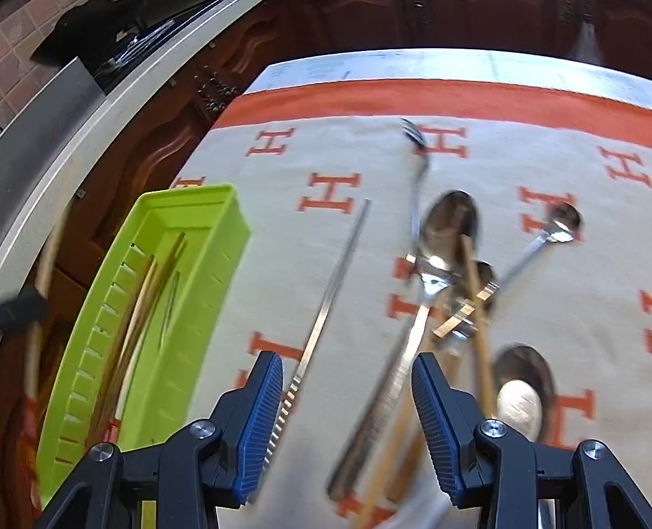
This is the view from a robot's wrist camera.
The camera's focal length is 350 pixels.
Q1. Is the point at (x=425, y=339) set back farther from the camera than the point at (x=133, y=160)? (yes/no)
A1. No.

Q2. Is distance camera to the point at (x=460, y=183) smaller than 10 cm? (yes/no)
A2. No.

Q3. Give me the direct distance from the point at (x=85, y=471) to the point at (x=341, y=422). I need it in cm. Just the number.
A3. 15.4

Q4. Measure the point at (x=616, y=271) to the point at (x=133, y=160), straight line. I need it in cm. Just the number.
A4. 57.7

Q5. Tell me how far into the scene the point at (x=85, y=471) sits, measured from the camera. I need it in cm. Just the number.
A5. 5.7

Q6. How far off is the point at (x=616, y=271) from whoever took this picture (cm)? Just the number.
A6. 17.9

